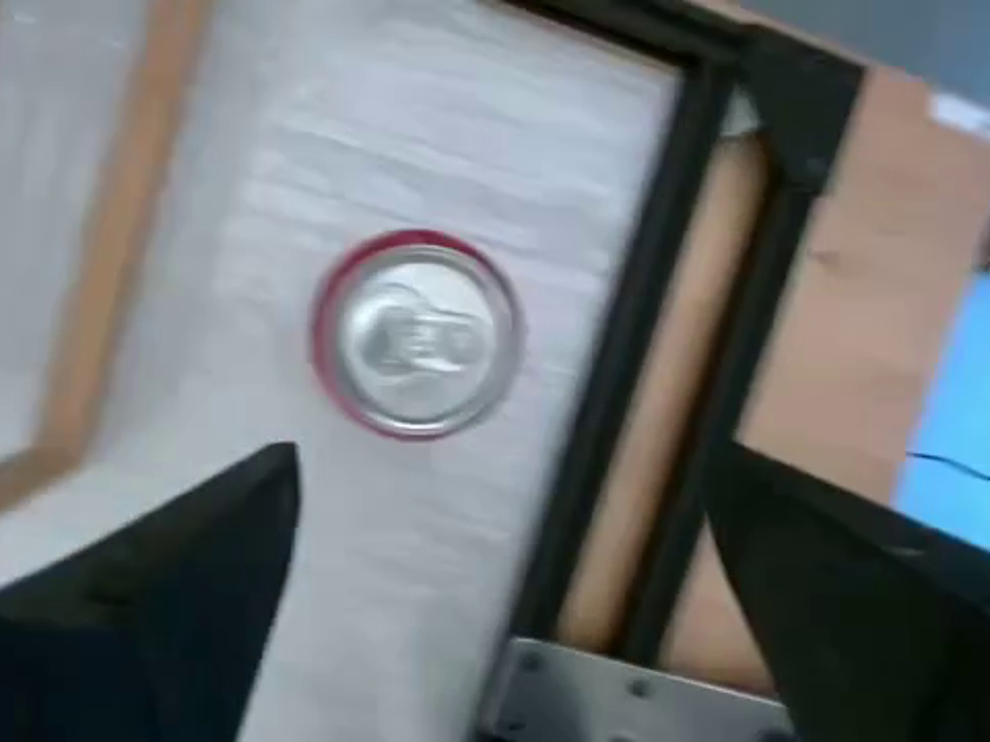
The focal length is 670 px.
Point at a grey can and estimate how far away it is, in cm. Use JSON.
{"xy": [417, 332], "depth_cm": 31.6}
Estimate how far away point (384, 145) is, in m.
0.305
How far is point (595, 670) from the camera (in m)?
0.327
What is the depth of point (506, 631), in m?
0.335
